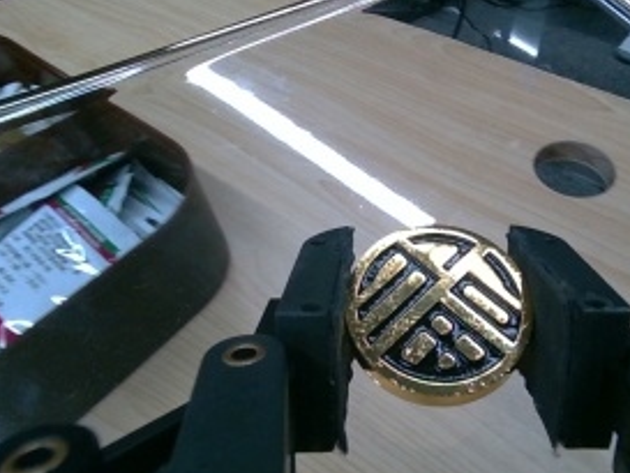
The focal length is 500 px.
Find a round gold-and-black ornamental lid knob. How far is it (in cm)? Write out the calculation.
Position in the image: (437, 305)
Edges: (438, 227), (438, 404)
Apparent size = 404 - 227 = 177 px
True size ~ 3.2 cm
Distance = focal length * true size / apparent size = 500 * 3.2 / 177 = 9.0 cm
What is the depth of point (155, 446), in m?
0.063
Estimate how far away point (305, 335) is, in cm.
7.1
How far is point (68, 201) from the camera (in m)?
0.238
